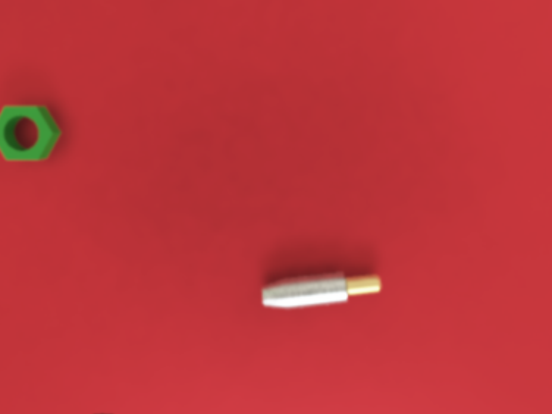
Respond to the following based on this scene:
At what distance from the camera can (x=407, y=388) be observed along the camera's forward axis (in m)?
0.232

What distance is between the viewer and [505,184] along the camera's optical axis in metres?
0.223

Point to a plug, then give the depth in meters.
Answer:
[317, 289], 0.218 meters

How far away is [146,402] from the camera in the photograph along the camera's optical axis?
9.16 inches

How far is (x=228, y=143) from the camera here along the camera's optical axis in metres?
0.222

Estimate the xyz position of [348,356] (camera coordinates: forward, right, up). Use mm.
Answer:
(230, 23, -48)

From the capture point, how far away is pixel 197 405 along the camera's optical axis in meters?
0.233

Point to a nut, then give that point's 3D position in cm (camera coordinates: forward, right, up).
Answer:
(8,132), at (21.6, -8.1, 2.3)

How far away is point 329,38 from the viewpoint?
217mm

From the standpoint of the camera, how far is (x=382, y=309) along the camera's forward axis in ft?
0.749

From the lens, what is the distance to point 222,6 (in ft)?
0.709

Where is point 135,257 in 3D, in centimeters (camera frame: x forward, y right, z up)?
(22.6, -4.4, -1.6)
